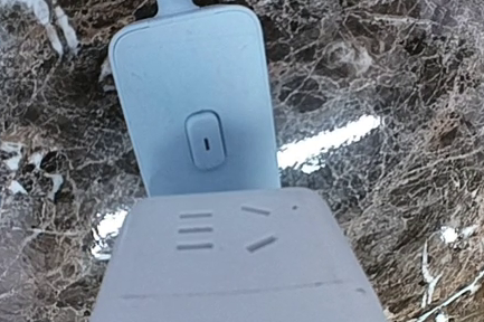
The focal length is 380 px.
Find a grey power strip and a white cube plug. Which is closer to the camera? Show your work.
Grey power strip: pixel (197, 90), depth ≈ 10.8 cm
White cube plug: pixel (236, 313), depth ≈ 6.1 cm
Comparison: 6.1 < 10.8
Answer: white cube plug
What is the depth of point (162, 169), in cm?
11.6
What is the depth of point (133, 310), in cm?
6.2
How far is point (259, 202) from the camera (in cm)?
9.5
